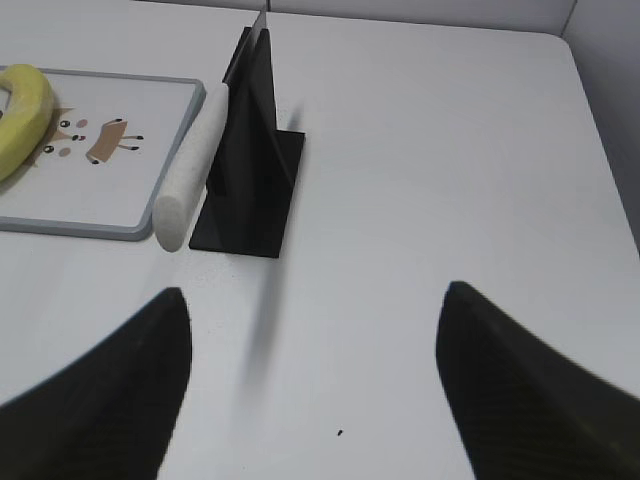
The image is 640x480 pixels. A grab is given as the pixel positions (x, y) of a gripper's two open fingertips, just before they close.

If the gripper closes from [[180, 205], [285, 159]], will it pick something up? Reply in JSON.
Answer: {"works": false, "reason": "finger_hits_object"}

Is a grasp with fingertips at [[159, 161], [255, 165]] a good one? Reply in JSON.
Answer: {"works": true}

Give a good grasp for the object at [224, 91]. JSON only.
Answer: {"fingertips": [[166, 152], [255, 154]]}

